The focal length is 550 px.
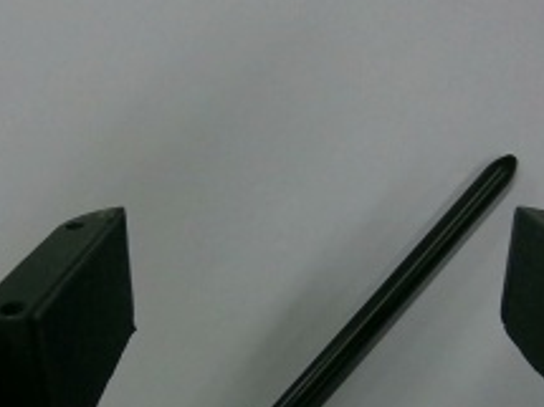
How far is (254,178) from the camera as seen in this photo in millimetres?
164

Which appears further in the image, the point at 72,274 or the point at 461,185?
the point at 461,185

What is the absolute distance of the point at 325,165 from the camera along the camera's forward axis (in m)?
0.163

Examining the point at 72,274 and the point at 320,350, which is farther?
the point at 320,350

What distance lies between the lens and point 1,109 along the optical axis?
0.187 metres

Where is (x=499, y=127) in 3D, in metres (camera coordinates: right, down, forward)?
(0.066, -0.022, 0.159)

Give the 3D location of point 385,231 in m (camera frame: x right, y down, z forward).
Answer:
(0.032, 0.008, 0.153)

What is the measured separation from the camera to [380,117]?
0.166 metres

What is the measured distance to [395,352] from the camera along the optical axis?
14.1cm

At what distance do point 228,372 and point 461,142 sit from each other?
0.092 m

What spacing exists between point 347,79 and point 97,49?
0.087m

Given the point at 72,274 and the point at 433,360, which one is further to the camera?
the point at 433,360

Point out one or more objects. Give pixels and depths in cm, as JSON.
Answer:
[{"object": "thin black stick", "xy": [398, 289], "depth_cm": 14.5}]

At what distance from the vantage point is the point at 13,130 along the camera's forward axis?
0.183 meters

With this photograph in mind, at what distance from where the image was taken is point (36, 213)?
0.170 m

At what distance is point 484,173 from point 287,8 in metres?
0.085

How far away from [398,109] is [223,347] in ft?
0.283

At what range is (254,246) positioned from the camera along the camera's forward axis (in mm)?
157
